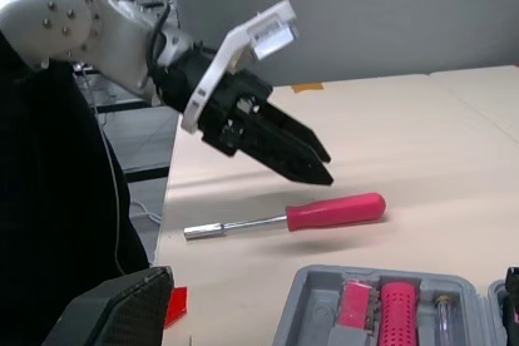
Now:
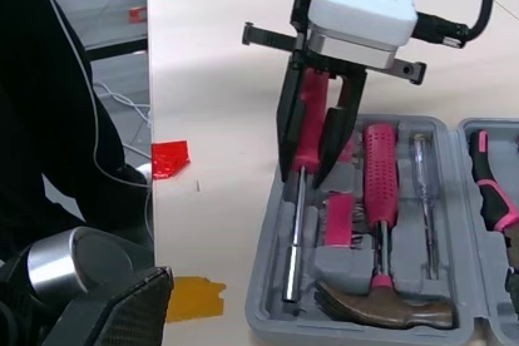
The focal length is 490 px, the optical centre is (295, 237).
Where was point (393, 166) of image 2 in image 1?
[412, 334]
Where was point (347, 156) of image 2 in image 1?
[360, 319]
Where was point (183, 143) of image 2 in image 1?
[183, 290]
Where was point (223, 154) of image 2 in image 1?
[224, 306]
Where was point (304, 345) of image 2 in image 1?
out of view
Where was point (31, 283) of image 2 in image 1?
out of view
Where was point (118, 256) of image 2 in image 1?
out of view
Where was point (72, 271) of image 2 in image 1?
out of view
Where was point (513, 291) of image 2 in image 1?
on the gripper
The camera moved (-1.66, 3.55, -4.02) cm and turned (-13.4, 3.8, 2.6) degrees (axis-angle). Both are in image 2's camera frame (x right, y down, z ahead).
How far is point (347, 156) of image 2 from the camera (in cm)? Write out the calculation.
Match in image 1: (360, 319)
Lens distortion: small
Without the rotation = (360, 319) rotated by (13.4, -3.8, -2.6) degrees = (328, 201)
Disparity in y = 201 - 156 = 45 px
Pixels from centre = 201 - 237 = -36 px
Depth = (focal length · move down - pixels from centre · move ahead) / disparity = (490 · 3.55 - (-36) · (-4.02)) / 45 = (1739.5 - 144.72) / 45 = 1594.78 / 45 = 35.4 cm
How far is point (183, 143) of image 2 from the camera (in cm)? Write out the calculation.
Match in image 1: (183, 290)
Lens distortion: small
Without the rotation = (183, 290) rotated by (13.4, -3.8, -2.6) degrees = (148, 181)
Disparity in y = 181 - 143 = 38 px
Pixels from centre = 181 - 237 = -56 px
Depth = (focal length · move down - pixels from centre · move ahead) / disparity = (490 · 3.55 - (-56) · (-4.02)) / 38 = (1739.5 - 225.12) / 38 = 1514.38 / 38 = 39.9 cm
